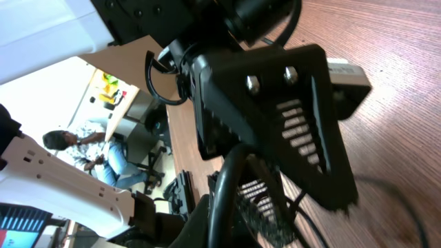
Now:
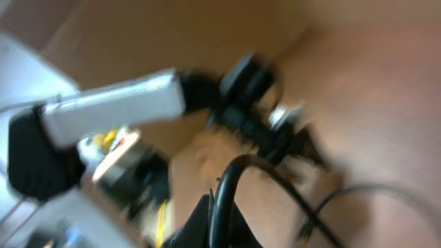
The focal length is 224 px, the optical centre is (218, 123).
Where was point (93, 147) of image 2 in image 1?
[98, 105]
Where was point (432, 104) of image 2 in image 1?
out of view
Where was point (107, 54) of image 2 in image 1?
out of view
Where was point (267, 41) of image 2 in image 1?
out of view
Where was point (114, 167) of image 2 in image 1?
[124, 120]
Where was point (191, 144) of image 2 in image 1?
hidden
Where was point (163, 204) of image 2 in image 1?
hidden
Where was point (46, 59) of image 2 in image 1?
out of view
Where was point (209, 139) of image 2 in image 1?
hidden
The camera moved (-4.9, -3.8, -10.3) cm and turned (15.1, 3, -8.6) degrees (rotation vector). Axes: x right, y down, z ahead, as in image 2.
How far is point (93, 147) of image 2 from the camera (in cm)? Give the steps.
In image 1: (98, 105)
Lens distortion: small
With the camera's turn undone = (98, 105) rotated by (-15.1, -3, 8.6) degrees = (82, 145)
Disparity in x = 82 − 93 = -11 px
Pixels from centre = 82 − 218 = -136 px
Depth = (focal length × move right − pixels from centre × move ahead) ÷ disparity = (224 × (-4.9) − (-136) × (-10.3)) ÷ (-11) = (-1097.6 − 1400.8) ÷ (-11) = -2498.4 ÷ (-11) = 227.1 cm
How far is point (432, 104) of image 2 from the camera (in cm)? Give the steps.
In image 1: out of view, so can't triangulate
Depth ≈ 37.9 cm
